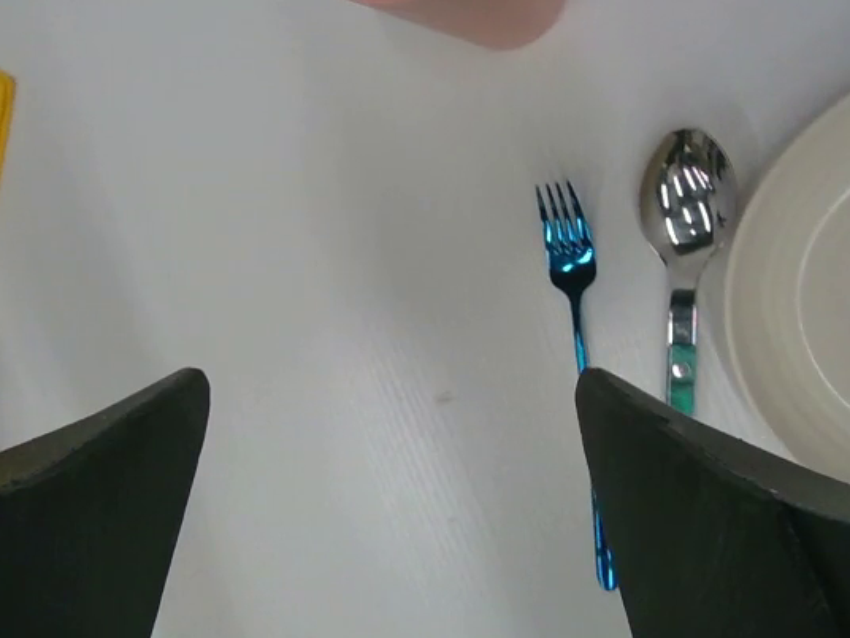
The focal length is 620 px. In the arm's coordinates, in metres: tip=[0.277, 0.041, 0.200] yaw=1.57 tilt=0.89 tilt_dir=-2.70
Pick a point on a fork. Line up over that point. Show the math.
Fork: at (566, 226)
Where the gripper would land: (564, 300)
Gap right in the image ≈ 0.000 m
Gap up in the image ≈ 0.037 m
Image right, in the arm's axes = (cos(yaw), sin(yaw)) = (cos(1.57), sin(1.57)) = (0.001, 1.000)
Image up, in the arm's axes = (-sin(yaw), cos(yaw)) = (-1.000, 0.001)
Move = gap right · image right + gap up · image up = 0.000 · (0.001, 1.000) + 0.037 · (-1.000, 0.001) = (-0.037, 0.000) m
Goal = tip + move = (0.277, 0.041) + (-0.037, 0.000) = (0.240, 0.041) m
Length of the move = √((-0.037)² + 0.000²) = 0.037 m
Lined up before moving (within 0.02 m)? 0.037 ≥ 0.02, so no
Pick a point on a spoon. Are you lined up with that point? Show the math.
Spoon: at (689, 186)
Where the gripper would land: (564, 300)
Gap right in the image ≈ 0.056 m
Gap up in the image ≈ 0.055 m
Image right, in the arm's axes = (cos(yaw), sin(yaw)) = (cos(1.57), sin(1.57)) = (0.001, 1.000)
Image up, in the arm's axes = (-sin(yaw), cos(yaw)) = (-1.000, 0.001)
Move = gap right · image right + gap up · image up = 0.056 · (0.001, 1.000) + 0.055 · (-1.000, 0.001) = (-0.055, 0.056) m
Goal = tip + move = (0.277, 0.041) + (-0.055, 0.056) = (0.222, 0.097) m
Length of the move = √((-0.055)² + 0.056²) = 0.078 m
Lined up (within 0.02 m)? 0.078 ≥ 0.02, so no
